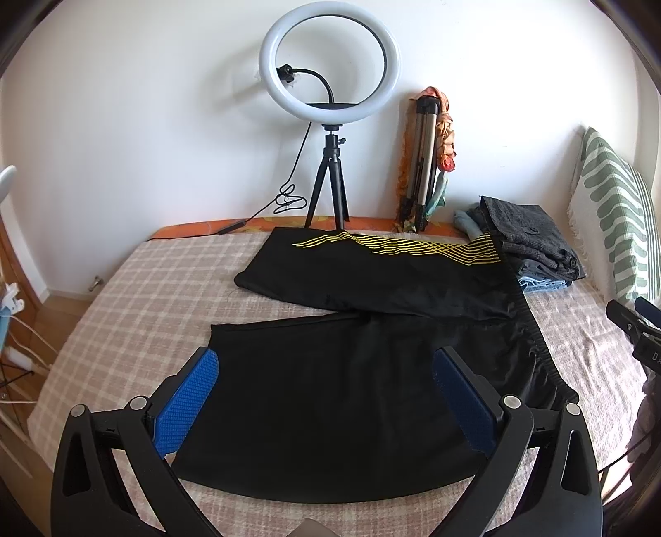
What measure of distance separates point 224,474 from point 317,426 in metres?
0.106

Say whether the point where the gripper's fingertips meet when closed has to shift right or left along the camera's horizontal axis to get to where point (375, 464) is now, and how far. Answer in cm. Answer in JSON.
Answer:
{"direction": "right", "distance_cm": 4.7}

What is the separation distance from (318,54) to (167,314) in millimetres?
550

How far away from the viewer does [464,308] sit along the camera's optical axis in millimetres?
324

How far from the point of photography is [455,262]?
44.0 centimetres

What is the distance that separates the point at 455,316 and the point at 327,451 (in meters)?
0.242

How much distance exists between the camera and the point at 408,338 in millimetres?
296

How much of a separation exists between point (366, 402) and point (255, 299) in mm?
216

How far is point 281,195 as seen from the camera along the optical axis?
0.517m

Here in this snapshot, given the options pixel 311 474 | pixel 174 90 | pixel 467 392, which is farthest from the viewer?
pixel 174 90

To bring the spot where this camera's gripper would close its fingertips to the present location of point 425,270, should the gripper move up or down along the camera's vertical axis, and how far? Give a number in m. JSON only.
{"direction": "up", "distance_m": 0.040}

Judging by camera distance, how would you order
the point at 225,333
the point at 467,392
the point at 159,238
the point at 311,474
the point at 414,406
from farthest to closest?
1. the point at 159,238
2. the point at 225,333
3. the point at 414,406
4. the point at 311,474
5. the point at 467,392

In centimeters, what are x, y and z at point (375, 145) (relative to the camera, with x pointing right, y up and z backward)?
(10.8, 27.7, -49.2)

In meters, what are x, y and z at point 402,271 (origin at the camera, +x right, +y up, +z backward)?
(0.128, 0.004, -0.413)

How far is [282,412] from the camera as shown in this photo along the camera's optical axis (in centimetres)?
22.7

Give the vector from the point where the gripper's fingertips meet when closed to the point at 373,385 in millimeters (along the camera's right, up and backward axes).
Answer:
(51, -86, -122)

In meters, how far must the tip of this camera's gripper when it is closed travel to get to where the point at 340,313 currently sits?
0.202

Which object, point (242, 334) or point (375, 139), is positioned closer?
point (242, 334)

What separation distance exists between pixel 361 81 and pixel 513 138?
0.401 metres

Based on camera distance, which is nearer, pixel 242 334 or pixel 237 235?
pixel 242 334

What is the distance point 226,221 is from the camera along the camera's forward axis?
59.9 centimetres

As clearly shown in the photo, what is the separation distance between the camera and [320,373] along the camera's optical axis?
26.6cm

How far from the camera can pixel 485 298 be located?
1.107 ft

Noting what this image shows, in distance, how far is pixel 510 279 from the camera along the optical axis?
0.354 meters

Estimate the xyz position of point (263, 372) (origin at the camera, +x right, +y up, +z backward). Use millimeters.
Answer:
(-70, -110, -264)

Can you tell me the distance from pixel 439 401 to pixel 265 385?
7.52 inches

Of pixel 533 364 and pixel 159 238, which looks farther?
pixel 159 238
